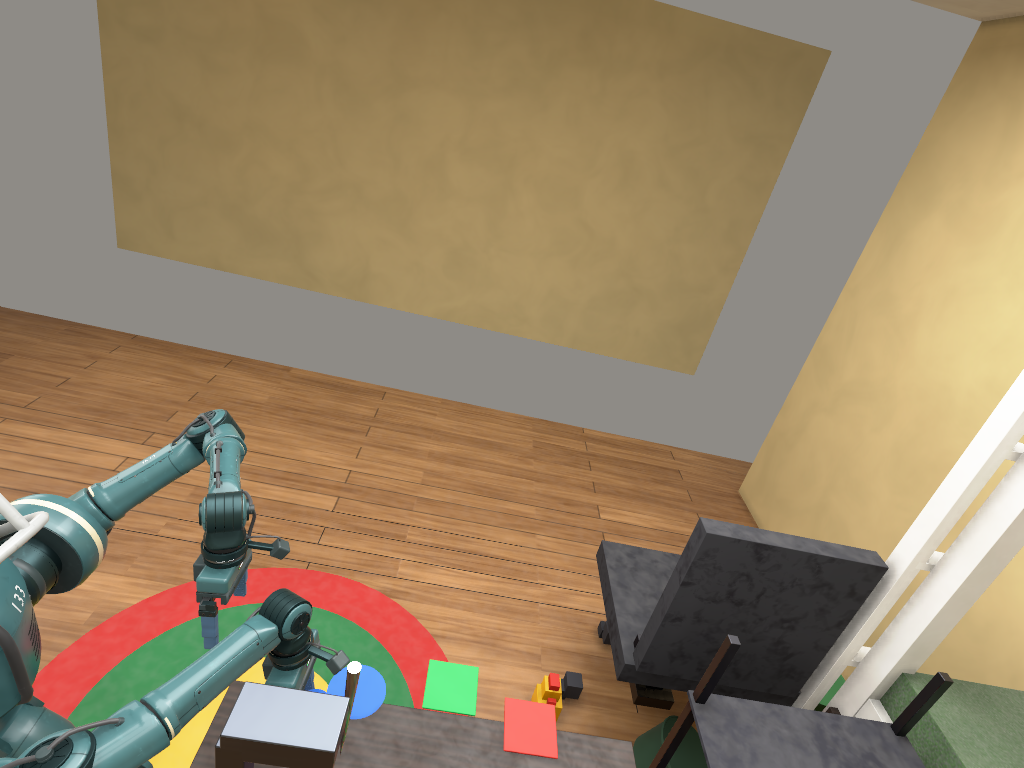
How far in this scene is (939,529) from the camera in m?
1.390

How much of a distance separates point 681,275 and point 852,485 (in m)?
2.614

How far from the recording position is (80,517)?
987 mm

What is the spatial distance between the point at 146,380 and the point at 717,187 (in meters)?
4.262

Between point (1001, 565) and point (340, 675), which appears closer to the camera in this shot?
point (340, 675)

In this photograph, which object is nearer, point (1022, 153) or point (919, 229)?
point (1022, 153)

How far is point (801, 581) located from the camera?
1.487m

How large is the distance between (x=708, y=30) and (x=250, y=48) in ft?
10.895

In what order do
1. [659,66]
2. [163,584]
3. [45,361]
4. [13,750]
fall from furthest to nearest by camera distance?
[659,66]
[45,361]
[163,584]
[13,750]

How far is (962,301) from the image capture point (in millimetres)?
2310

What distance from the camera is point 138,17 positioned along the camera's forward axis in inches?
160.35

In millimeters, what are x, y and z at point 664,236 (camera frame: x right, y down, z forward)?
(1272, -1231, 4743)

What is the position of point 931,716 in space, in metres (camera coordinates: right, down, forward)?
(1.037, 0.822, 1.405)

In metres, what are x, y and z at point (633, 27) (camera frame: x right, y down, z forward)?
(0.870, -2.552, 4.070)

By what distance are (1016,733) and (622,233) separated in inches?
155.68

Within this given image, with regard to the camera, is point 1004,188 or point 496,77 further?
point 496,77

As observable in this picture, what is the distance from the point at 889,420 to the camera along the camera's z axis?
2.560m

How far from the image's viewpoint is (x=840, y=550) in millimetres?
1480

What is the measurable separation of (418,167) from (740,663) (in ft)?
13.377

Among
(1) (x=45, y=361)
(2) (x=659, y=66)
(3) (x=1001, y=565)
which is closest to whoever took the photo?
(3) (x=1001, y=565)

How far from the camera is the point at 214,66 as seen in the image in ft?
13.808

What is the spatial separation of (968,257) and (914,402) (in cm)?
62.4

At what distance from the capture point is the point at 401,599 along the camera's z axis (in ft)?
7.697
